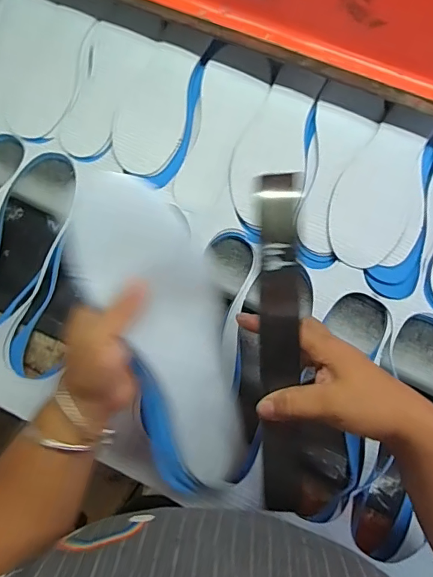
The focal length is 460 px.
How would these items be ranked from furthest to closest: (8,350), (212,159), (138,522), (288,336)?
(212,159) > (8,350) > (288,336) > (138,522)

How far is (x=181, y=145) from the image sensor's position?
0.612 meters

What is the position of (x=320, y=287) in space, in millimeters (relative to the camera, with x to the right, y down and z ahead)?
(124, -2, 544)

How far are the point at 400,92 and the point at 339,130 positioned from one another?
0.085 m

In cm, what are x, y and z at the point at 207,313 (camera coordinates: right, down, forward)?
(-0.7, 2.1, 37.8)

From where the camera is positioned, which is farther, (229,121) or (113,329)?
(229,121)

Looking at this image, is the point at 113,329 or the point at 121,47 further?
the point at 121,47

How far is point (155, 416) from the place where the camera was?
0.377 metres

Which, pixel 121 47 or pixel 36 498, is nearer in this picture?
pixel 36 498

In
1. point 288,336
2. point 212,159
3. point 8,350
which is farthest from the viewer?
point 212,159

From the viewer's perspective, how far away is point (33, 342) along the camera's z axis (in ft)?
1.809

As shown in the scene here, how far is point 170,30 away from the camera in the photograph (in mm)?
668

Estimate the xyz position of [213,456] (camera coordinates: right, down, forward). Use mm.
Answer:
(-2, 143, 388)

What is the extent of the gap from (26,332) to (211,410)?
0.281 metres

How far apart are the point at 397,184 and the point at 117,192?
391 millimetres

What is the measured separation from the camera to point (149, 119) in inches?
24.45

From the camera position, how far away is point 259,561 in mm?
279

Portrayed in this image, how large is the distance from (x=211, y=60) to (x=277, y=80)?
9.9 cm

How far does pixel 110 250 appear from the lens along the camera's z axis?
34.1 centimetres

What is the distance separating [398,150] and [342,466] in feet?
1.299

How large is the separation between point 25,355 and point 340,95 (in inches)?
20.83

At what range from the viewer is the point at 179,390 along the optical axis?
37.3cm

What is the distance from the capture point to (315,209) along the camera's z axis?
1.885ft
